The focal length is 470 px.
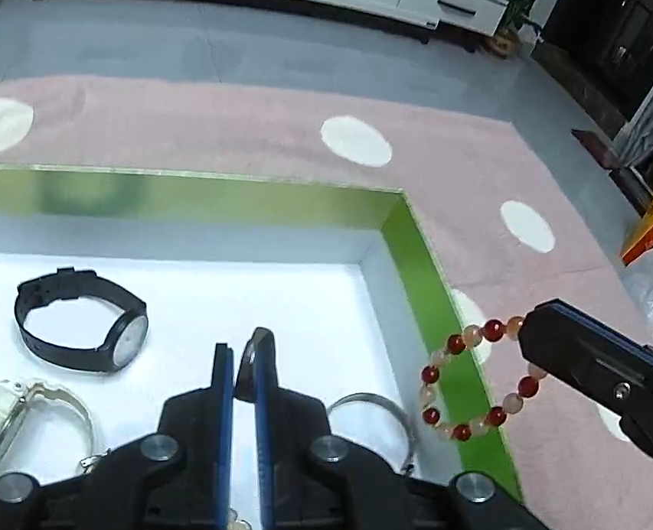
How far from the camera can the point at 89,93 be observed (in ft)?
1.127

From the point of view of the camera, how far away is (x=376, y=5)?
1728mm

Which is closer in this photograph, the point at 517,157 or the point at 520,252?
the point at 520,252

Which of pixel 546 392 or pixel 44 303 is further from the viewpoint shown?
pixel 546 392

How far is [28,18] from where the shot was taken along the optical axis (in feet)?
3.786

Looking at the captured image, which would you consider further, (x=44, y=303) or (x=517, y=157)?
(x=517, y=157)

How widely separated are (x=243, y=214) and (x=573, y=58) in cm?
299.2

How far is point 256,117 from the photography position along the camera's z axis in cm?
40.3

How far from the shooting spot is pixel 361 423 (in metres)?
0.256

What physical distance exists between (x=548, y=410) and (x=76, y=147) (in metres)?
0.406

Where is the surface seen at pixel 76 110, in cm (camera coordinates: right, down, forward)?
(-20.0, -12.6, 32.9)

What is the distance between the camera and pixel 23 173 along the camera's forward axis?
7.69 inches

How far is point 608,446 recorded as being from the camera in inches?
12.37

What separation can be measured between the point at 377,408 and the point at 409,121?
33.3 centimetres

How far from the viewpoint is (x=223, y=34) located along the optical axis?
4.662 ft

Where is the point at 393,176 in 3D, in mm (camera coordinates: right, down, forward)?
(62, -79, 420)

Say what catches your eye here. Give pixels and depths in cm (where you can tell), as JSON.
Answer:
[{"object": "bead bracelet", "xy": [471, 379]}, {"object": "bangle", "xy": [375, 410]}, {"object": "watch", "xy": [80, 318], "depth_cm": 23.3}, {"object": "blanket", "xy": [210, 119], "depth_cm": 37.8}, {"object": "small ring", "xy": [253, 356]}]

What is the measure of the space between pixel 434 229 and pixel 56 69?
45.68 inches
